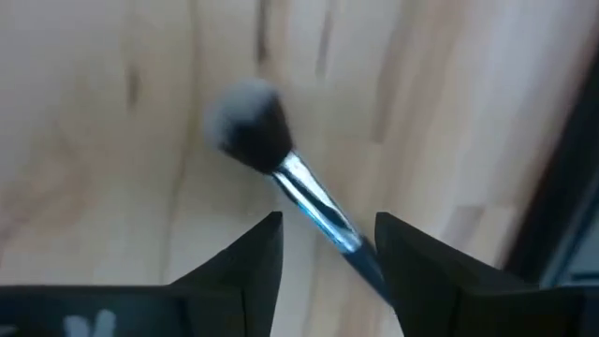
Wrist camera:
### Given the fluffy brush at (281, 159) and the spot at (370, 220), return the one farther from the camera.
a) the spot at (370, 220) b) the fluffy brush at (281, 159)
a) the spot at (370, 220)

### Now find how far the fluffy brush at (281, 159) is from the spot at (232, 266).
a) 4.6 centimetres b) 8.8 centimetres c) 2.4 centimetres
a) 4.6 centimetres

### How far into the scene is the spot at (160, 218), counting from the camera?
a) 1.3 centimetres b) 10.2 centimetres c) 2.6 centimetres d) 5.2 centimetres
b) 10.2 centimetres

